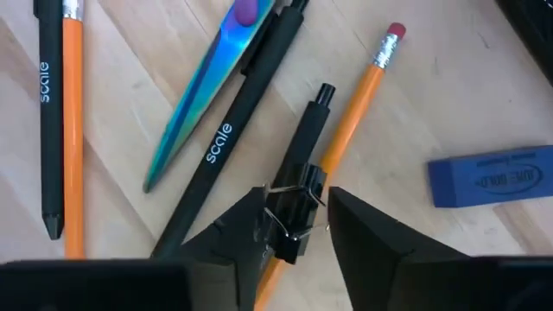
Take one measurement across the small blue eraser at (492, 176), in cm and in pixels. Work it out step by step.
Real size ≈ 2.0 cm
Edges: (489, 154), (496, 202)
Size in pixels = √((496 − 489)² + (202 − 154)²) = 49 px
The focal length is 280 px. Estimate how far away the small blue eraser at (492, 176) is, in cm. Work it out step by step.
Depth = focal length × real size / size in pixels = 280 × 2.0 / 49 = 11.4 cm
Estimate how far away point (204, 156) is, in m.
0.122
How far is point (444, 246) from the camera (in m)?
0.063
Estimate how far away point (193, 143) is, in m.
0.129
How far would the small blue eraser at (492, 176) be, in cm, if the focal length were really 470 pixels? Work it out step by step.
Depth = focal length × real size / size in pixels = 470 × 2.0 / 49 = 19.2 cm
